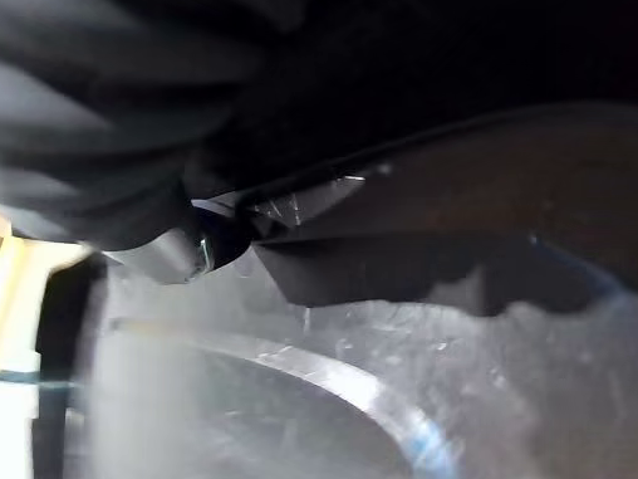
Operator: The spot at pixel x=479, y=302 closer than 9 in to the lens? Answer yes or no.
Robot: Yes.
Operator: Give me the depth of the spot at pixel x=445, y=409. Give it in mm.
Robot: The camera is 102 mm from the spot at pixel x=445, y=409.
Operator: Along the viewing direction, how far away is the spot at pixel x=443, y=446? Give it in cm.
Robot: Its depth is about 10.2 cm.
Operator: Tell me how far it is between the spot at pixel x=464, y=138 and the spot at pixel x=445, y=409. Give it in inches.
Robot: Roughly 2.7 in in a straight line.
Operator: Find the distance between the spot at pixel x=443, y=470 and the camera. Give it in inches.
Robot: Maybe 4.0 in.
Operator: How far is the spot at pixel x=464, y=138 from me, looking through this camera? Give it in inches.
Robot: About 3.9 in.
